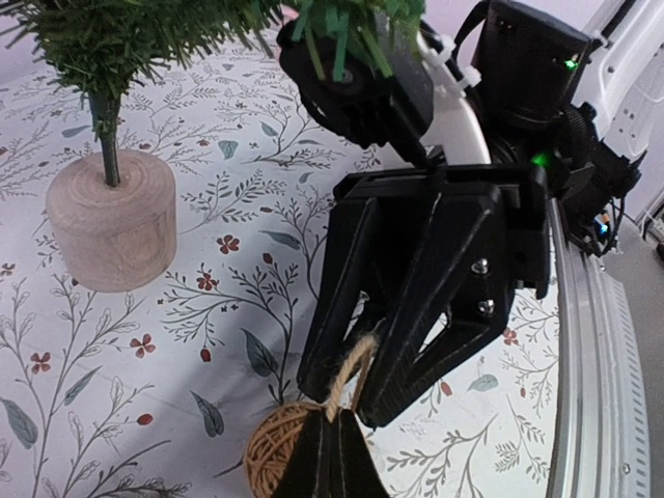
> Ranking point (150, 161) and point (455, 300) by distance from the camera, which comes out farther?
Point (150, 161)
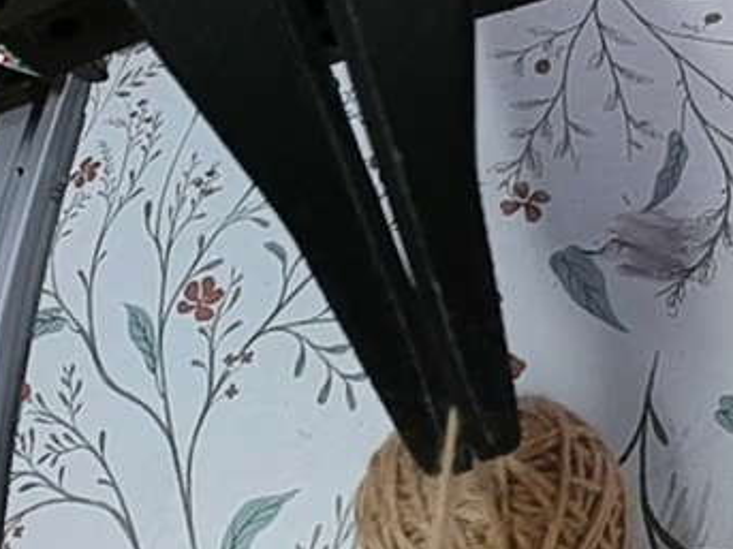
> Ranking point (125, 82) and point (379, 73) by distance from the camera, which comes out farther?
Point (125, 82)
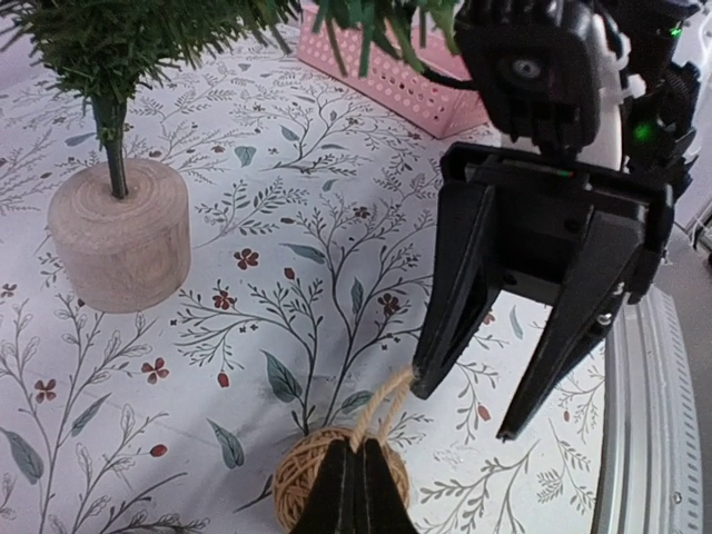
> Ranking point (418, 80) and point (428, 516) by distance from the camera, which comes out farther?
Point (418, 80)
